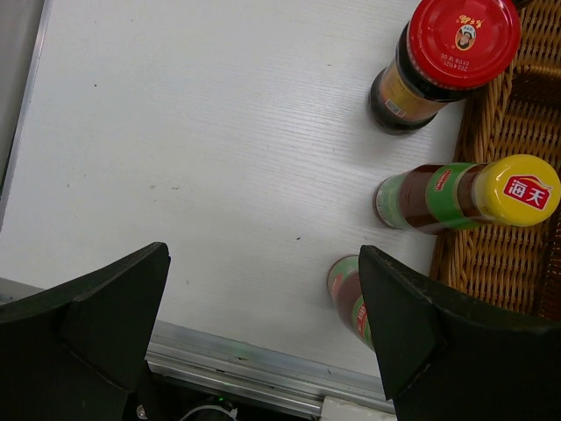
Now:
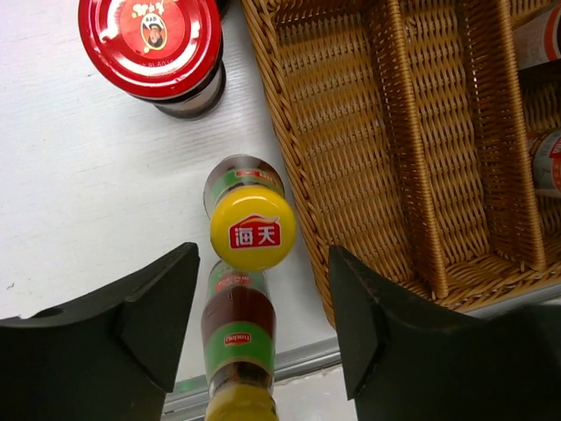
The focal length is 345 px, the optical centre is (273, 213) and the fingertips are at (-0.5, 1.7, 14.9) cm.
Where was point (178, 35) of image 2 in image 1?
[481, 47]
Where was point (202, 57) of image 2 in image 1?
[490, 69]
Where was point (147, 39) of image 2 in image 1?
[457, 40]
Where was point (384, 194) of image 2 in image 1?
[523, 275]
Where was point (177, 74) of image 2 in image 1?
[466, 73]
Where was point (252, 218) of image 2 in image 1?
[530, 178]
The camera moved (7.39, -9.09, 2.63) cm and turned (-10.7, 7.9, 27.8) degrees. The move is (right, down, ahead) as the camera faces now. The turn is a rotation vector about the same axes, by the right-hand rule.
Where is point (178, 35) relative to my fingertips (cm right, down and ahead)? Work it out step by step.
Match in image 1: (481, 47)
Lens distortion: small
Without the rotation = (481, 47) rotated by (10.7, -7.9, -27.8) degrees = (324, -104)
Disparity in x = 324 - 178 = 146 px
Pixels from centre = 324 - 273 = 51 px
Depth = (focal length × move right - pixels from centre × move ahead) / disparity = (345 × 7.39 - 51 × 2.63) / 146 = (2549.55 - 134.13) / 146 = 2415.42 / 146 = 16.5 cm
Right of the camera = (x - centre x) × depth / focal length = (178 - 273) × 16.5 / 345 = -4.5 cm
Down from the camera = (y - centre y) × depth / focal length = (35 - 213) × 16.5 / 345 = -8.5 cm
From the fingertips = (right, down, depth) - fingertips = (-4.5, -8.5, 16.5) - (-0.5, 1.7, 14.9) = (-4.0, -10.2, 1.6) cm
Between the fingers? no
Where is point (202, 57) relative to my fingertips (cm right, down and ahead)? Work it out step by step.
Match in image 1: (490, 69)
Lens distortion: small
Without the rotation = (490, 69) rotated by (10.7, -7.9, -27.8) degrees = (342, -83)
Disparity in x = 342 - 202 = 140 px
Pixels from centre = 342 - 273 = 69 px
Depth = (focal length × move right - pixels from centre × move ahead) / disparity = (345 × 7.39 - 69 × 2.63) / 140 = (2549.55 - 181.47) / 140 = 2368.08 / 140 = 16.9 cm
Right of the camera = (x - centre x) × depth / focal length = (202 - 273) × 16.9 / 345 = -3.5 cm
Down from the camera = (y - centre y) × depth / focal length = (57 - 213) × 16.9 / 345 = -7.6 cm
From the fingertips = (right, down, depth) - fingertips = (-3.5, -7.6, 16.9) - (-0.5, 1.7, 14.9) = (-3.0, -9.3, 2.0) cm
Between the fingers? no
